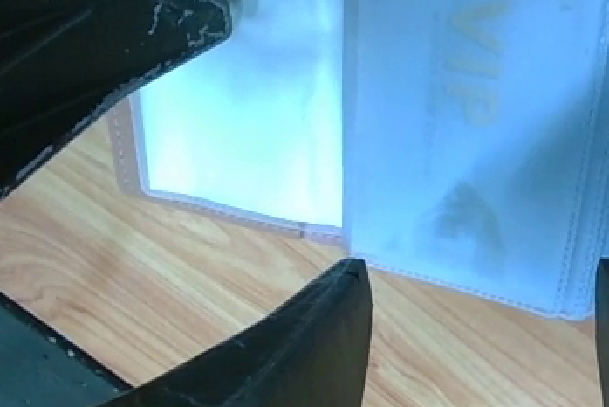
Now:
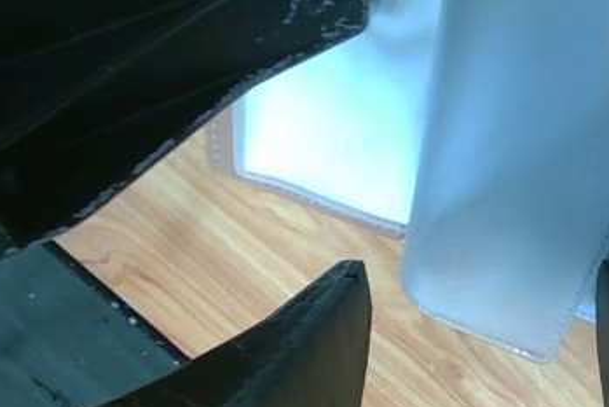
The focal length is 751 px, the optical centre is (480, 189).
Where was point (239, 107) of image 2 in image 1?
[137, 129]
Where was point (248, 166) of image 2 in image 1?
[154, 185]
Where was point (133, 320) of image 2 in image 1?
[72, 353]
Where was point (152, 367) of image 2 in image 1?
[93, 397]
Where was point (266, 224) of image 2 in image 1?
[182, 240]
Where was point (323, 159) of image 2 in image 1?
[224, 171]
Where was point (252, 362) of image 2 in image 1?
on the gripper
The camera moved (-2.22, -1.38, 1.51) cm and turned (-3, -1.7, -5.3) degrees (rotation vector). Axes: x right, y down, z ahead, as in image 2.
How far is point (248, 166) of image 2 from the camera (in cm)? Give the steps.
In image 1: (154, 185)
Lens distortion: small
Without the rotation = (154, 185) rotated by (3, 1.7, 5.3) degrees = (183, 117)
Shift in x = 183 - 248 = -65 px
Pixels from centre = 183 - 480 = -297 px
Depth = (focal length · move right - pixels from centre · move ahead) / shift = (751 · (-2.22) - (-297) · 1.51) / (-65) = (-1667.22 - (-448.47)) / (-65) = -1218.75 / (-65) = 18.8 cm
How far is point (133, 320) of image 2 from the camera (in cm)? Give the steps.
In image 1: (72, 353)
Lens distortion: small
Without the rotation = (72, 353) rotated by (3, 1.7, 5.3) degrees = (93, 274)
Shift in y = 274 - 320 = -46 px
Pixels from centre = 274 - 189 = 85 px
Depth = (focal length · move down - pixels from centre · move ahead) / shift = (751 · (-1.38) - 85 · 1.51) / (-46) = (-1036.38 - 128.35) / (-46) = -1164.73 / (-46) = 25.3 cm
